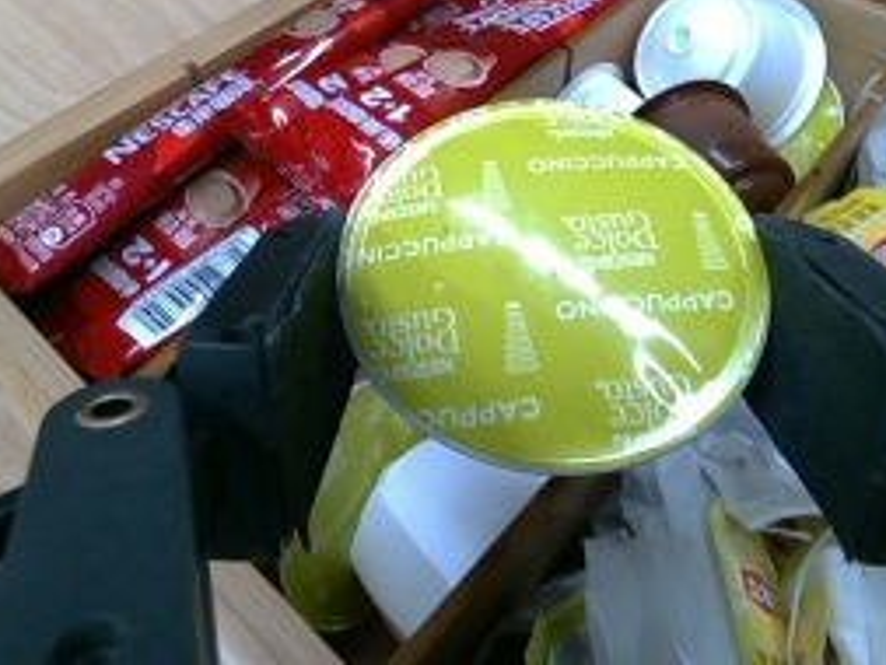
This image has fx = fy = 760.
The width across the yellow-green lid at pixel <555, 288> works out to 1.9 inches.
